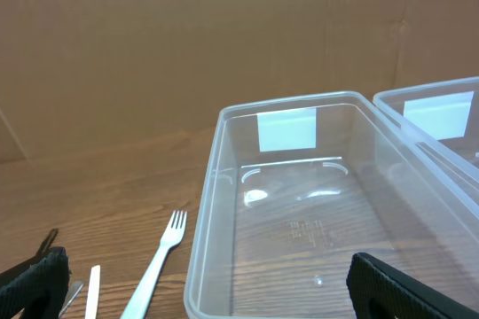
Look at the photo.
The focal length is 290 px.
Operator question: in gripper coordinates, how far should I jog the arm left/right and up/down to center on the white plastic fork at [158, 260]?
Go 2.2 in to the left and 6.5 in down.
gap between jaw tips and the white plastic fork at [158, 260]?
Estimated at 9.4 in.
